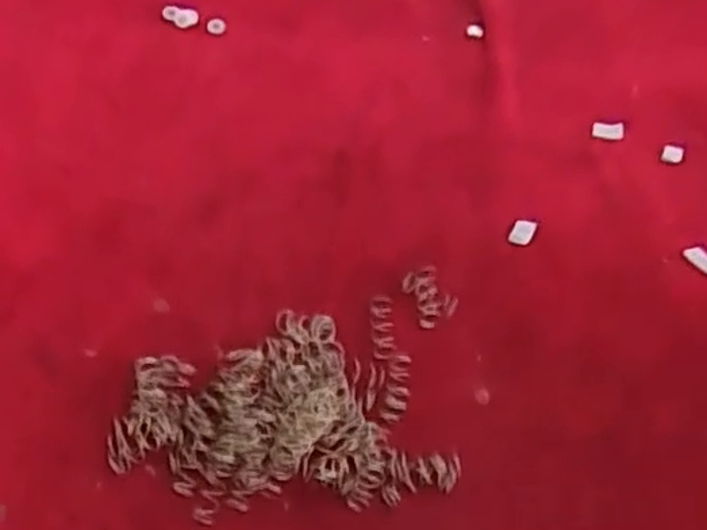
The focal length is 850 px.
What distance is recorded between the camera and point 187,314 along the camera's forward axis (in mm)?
335

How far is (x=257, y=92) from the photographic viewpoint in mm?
420

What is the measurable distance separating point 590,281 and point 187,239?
6.87 inches

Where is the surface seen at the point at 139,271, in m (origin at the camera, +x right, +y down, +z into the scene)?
(-0.088, 0.003, 0.343)

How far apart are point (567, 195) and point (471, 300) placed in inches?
3.35

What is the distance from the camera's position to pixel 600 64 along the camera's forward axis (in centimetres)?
45.5

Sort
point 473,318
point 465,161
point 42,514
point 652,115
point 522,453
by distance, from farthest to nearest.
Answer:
point 652,115
point 465,161
point 473,318
point 522,453
point 42,514

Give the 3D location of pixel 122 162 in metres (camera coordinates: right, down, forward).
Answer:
(-0.105, -0.046, 0.383)

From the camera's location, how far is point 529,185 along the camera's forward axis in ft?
1.329

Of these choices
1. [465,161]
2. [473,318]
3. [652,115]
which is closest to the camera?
[473,318]

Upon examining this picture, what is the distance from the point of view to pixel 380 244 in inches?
14.54

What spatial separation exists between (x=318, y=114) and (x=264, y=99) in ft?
0.091

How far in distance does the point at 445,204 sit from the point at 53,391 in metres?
0.187

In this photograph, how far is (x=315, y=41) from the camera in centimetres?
44.6

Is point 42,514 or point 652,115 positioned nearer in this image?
point 42,514

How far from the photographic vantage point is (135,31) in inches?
17.32

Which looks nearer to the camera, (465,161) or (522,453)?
(522,453)

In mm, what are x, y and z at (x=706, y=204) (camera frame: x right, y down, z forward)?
(162, -26, 418)

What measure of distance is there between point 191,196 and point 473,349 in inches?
5.43

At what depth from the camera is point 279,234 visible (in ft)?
1.210

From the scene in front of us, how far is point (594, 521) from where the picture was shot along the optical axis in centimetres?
31.4

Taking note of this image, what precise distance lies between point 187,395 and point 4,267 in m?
0.099
